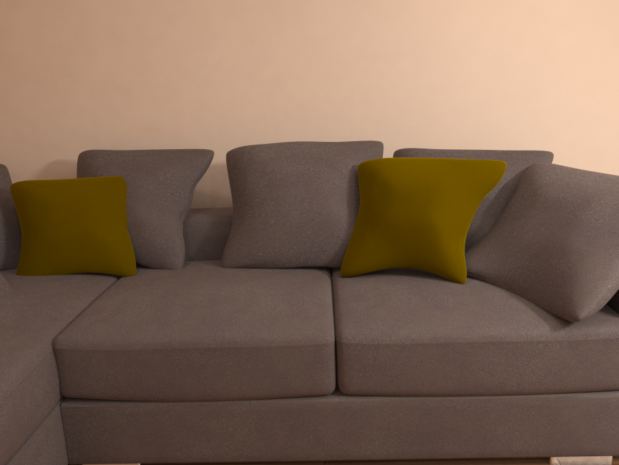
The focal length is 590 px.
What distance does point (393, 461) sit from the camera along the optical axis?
7.26 ft

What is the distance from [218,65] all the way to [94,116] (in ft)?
2.50

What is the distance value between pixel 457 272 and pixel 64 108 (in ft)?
7.64

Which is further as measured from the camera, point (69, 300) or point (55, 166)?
point (55, 166)

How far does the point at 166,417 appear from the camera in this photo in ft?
6.92

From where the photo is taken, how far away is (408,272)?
2559 millimetres

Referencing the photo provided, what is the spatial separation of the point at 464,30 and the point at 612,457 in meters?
2.15

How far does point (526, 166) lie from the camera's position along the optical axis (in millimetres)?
2616

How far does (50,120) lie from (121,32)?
0.64m

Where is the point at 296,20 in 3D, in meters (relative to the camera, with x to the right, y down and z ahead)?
(-0.07, -1.13, 3.15)

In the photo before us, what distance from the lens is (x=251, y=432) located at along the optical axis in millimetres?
2115

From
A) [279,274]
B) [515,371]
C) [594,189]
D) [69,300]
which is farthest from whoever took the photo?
[279,274]

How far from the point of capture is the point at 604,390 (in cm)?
208

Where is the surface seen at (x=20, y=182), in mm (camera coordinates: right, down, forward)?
(-1390, -242, 2812)

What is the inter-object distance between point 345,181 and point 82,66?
1645mm

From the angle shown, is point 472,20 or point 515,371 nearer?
point 515,371

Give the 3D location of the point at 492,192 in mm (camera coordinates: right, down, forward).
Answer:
(805, -175, 2617)

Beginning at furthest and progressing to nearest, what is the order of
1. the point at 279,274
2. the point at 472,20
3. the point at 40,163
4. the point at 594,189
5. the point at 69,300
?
the point at 40,163 > the point at 472,20 > the point at 279,274 > the point at 69,300 > the point at 594,189

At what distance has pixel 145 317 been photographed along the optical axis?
2172 millimetres

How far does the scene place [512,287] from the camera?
2.26 meters

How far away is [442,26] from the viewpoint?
3147 millimetres

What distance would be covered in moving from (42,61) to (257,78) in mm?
1186

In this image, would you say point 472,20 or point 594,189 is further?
point 472,20
